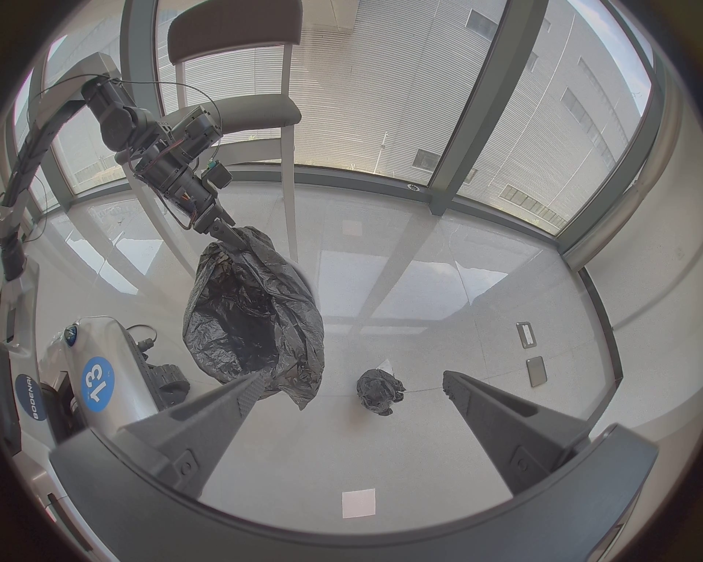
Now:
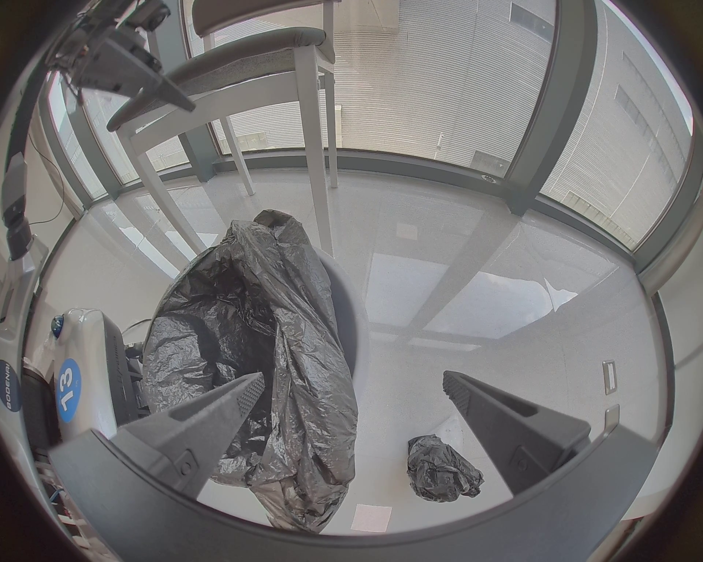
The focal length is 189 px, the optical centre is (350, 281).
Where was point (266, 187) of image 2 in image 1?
[225, 199]
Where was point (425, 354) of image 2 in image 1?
[362, 323]
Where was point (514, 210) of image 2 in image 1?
[434, 211]
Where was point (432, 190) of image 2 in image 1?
[366, 199]
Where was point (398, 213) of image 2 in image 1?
[338, 222]
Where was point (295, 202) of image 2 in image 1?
[253, 216]
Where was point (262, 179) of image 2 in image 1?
[220, 194]
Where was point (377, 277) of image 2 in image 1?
[324, 273]
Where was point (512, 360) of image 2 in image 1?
[429, 323]
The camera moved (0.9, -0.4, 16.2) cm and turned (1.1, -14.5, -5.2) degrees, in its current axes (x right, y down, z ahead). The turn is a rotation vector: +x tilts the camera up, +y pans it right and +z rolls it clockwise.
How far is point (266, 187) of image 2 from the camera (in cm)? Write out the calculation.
In image 1: (225, 199)
Lens distortion: too large to triangulate
Depth ≈ 68.3 cm
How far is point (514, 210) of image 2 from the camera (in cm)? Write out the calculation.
In image 1: (434, 211)
Lens distortion: too large to triangulate
Depth ≈ 59.1 cm
